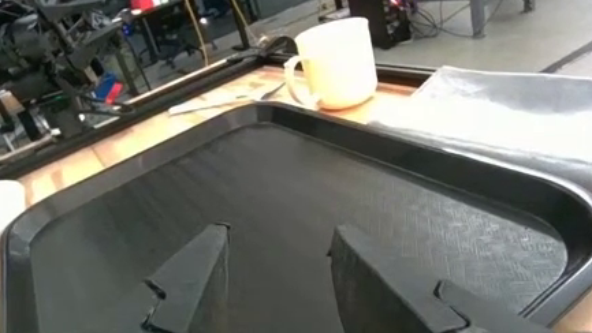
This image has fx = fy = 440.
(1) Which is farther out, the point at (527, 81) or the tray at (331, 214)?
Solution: The point at (527, 81) is further.
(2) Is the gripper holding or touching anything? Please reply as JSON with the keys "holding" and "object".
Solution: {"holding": false, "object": null}
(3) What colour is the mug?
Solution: Cream or pale yellow
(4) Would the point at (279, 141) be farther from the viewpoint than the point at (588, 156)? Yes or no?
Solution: Yes
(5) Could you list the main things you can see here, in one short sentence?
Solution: There is a tray, a mug, some cutlery and a shiny silvery sheet or bag on a wooden table, with equipment behind it.
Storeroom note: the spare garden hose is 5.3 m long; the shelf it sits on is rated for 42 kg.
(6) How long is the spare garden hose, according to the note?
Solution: 5.3 m
